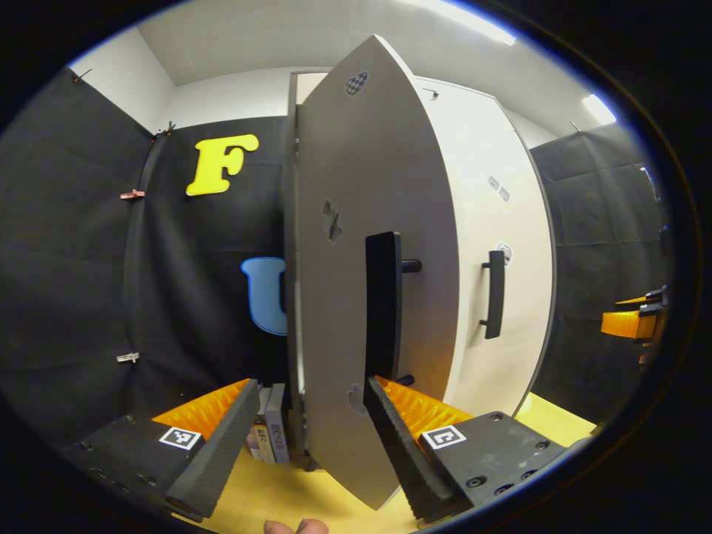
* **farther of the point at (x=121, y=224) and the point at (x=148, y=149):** The point at (x=148, y=149)
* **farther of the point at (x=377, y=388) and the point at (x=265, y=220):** The point at (x=265, y=220)
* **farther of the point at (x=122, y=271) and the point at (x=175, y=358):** The point at (x=175, y=358)
